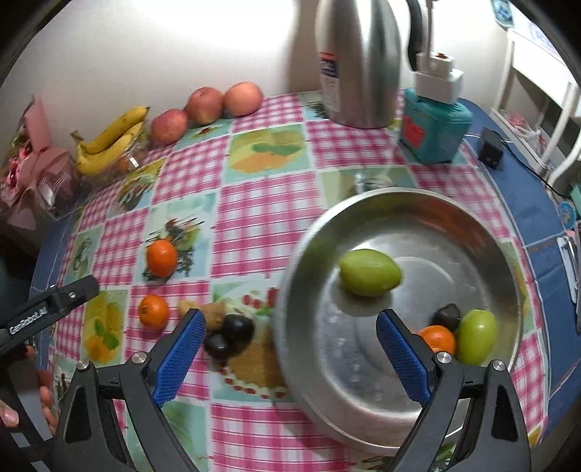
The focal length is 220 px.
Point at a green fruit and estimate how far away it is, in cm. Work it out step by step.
Position in the image: (369, 272)
Edges: (369, 249), (373, 297)
Apparent size = √((373 − 369)² + (297 − 249)²) = 48 px
Real size ≈ 3.8 cm
Depth = focal length × real size ÷ apparent size = 220 × 3.8 ÷ 48 = 17.4 cm
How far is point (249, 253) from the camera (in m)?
0.222
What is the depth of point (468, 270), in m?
0.172
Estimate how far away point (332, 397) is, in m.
0.144
